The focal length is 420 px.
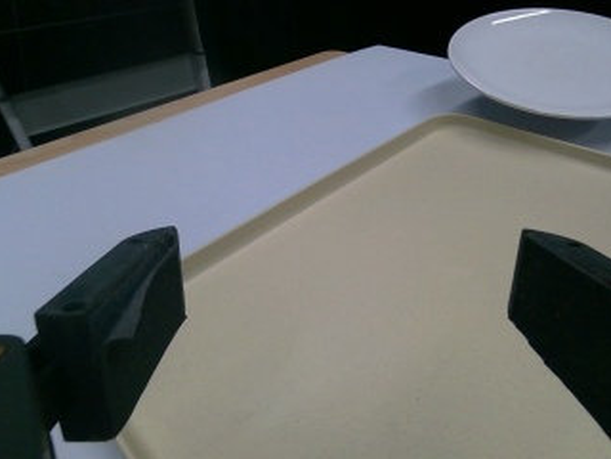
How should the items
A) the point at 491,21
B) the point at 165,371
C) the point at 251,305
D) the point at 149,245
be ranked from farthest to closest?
the point at 491,21, the point at 251,305, the point at 165,371, the point at 149,245

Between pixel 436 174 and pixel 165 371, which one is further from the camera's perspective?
pixel 436 174

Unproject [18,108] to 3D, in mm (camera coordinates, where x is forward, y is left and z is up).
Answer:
(1477, 1028, 434)

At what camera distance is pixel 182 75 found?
178.4cm

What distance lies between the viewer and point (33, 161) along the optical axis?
1.519 ft

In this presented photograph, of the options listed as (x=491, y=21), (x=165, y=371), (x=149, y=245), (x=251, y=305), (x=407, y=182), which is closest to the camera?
(x=149, y=245)

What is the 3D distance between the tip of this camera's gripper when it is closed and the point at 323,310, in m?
0.12

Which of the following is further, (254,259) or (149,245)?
(254,259)

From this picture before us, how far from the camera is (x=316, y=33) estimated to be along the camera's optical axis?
128.5 centimetres

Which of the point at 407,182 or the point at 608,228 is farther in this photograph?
the point at 407,182

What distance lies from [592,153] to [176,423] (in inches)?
14.11

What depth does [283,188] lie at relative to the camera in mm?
339

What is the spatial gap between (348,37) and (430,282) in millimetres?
1089

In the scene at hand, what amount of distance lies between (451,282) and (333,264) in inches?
2.82

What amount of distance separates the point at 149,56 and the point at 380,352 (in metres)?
1.78

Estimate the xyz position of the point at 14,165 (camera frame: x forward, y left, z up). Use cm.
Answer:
(45.7, 32.2, 7.1)

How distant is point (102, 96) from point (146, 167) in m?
1.48

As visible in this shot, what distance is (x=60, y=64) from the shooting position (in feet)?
4.92

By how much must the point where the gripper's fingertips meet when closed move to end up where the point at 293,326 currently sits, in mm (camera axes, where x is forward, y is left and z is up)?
(112, 17, -45)

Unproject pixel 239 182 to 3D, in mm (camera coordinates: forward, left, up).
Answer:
(350, 55, 39)

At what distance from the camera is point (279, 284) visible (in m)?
0.25

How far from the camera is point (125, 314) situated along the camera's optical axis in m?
0.07

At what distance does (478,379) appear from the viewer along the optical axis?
19.4cm

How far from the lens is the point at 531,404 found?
0.18 m

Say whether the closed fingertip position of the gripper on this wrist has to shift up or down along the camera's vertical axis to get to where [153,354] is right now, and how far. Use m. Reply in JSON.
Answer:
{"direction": "down", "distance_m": 0.018}

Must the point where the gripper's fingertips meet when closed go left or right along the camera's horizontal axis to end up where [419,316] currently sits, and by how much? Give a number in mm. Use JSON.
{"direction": "right", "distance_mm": 52}

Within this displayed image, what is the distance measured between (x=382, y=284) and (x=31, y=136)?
1723 millimetres
